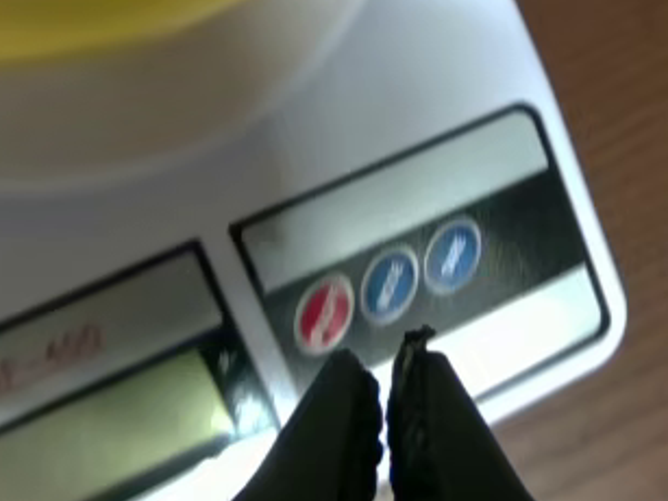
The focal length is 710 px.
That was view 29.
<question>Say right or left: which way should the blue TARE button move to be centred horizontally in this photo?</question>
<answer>Left.</answer>
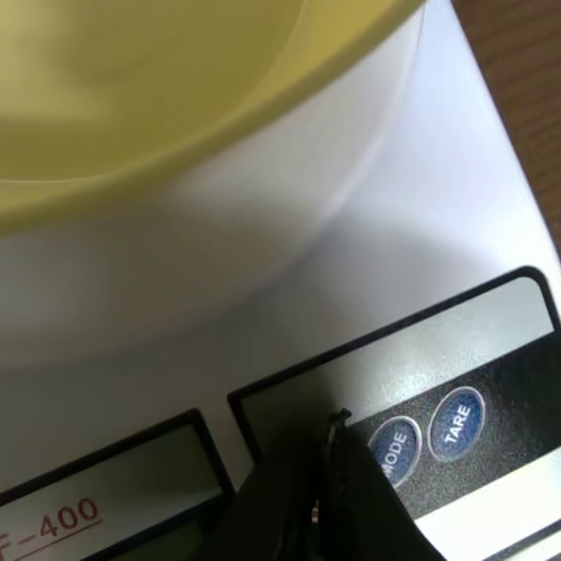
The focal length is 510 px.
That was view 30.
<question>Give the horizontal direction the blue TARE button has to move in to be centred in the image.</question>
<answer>Left.</answer>
